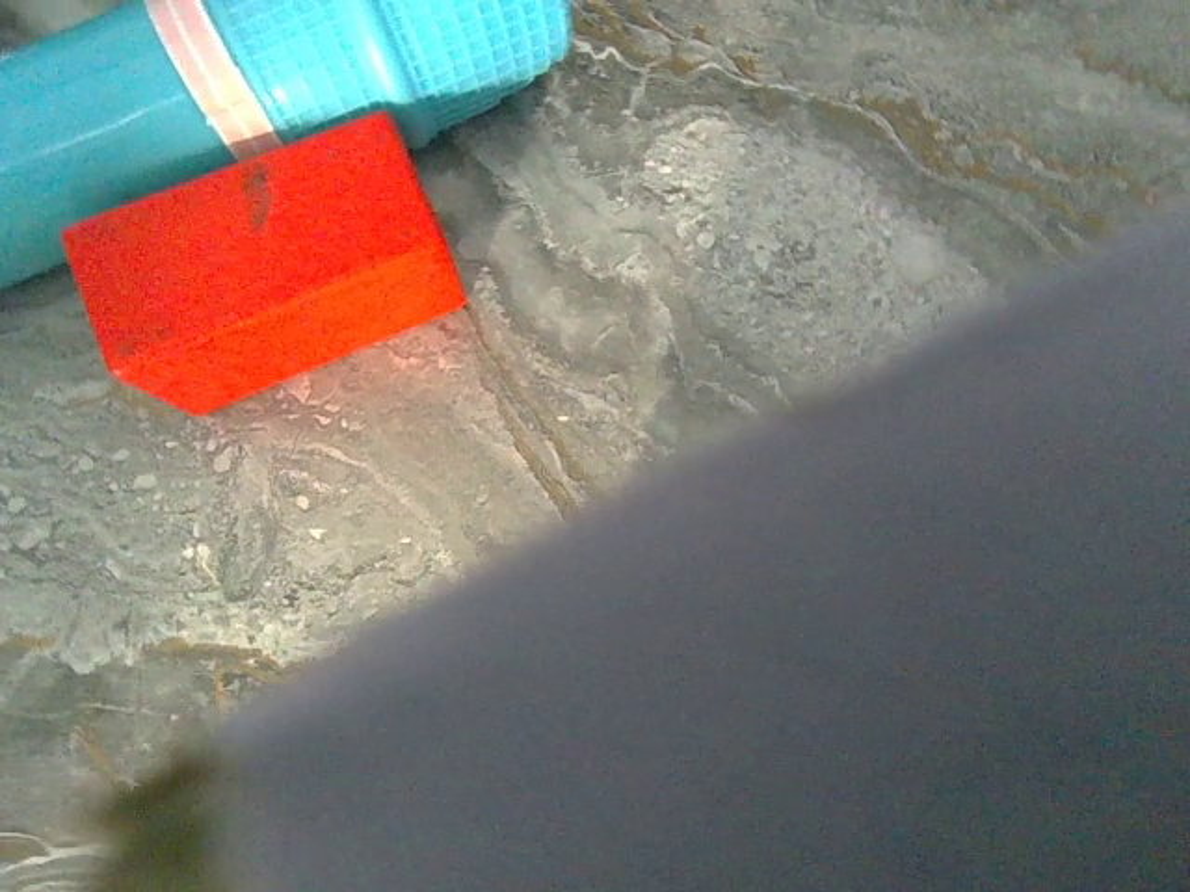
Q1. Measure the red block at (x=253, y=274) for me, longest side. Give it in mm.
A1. 59

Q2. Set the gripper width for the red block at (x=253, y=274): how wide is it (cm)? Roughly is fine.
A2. 4

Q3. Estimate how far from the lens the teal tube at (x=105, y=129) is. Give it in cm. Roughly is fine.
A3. 12

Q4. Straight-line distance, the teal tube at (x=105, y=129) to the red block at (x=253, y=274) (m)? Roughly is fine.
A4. 0.04

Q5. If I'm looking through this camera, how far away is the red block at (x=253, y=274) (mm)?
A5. 123

